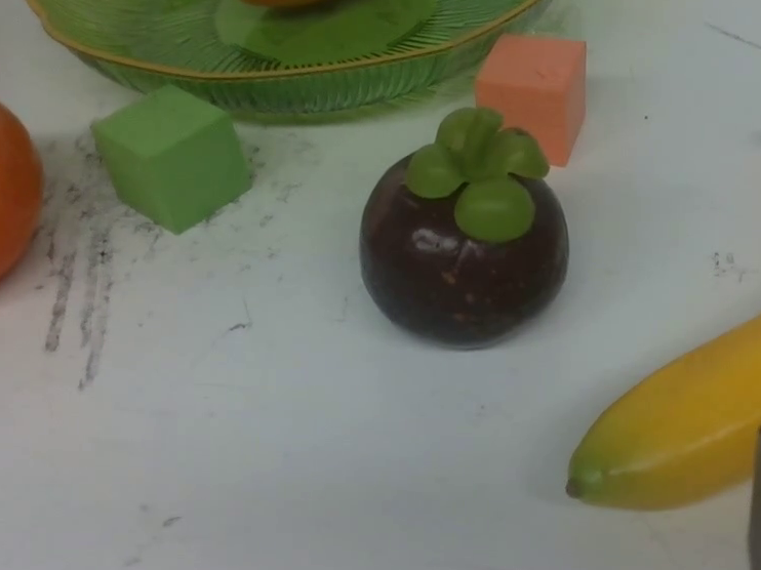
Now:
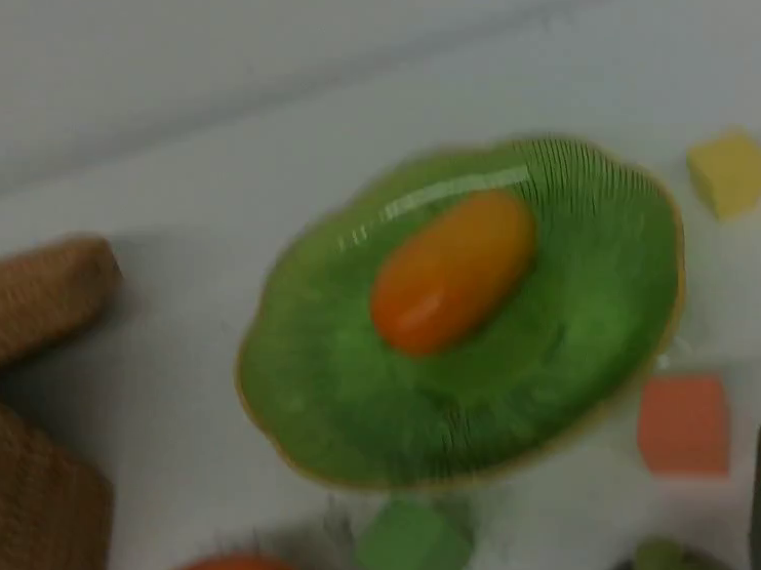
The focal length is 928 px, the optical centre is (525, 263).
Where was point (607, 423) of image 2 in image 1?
[445, 104]
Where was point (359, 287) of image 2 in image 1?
out of view
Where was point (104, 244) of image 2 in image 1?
out of view
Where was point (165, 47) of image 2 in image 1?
out of view
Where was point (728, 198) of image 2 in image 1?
out of view
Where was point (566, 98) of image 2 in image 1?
out of view
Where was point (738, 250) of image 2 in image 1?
out of view
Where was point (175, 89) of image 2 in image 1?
out of view
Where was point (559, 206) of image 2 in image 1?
out of view
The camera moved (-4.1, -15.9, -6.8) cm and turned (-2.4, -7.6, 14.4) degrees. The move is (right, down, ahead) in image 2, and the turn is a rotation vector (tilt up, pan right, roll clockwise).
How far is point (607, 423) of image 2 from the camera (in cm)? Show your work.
Match in image 1: (445, 104)
Lens distortion: small
With the camera's turn undone = (445, 104) rotated by (2.4, 7.6, -14.4) degrees = (525, 75)
Parallax in y = 75 - 423 = -348 px
Pixels from centre = 75 - 263 = -188 px
Depth = (focal length * move down - pixels from centre * move ahead) / parallax = (928 * (-15.9) - (-188) * (-6.8)) / (-348) = (-14755.2 - 1278.4) / (-348) = -16033.6 / (-348) = 46.1 cm
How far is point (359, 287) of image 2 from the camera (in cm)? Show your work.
Match in image 1: out of view, so can't triangulate
Estimated depth ≈ 56.9 cm
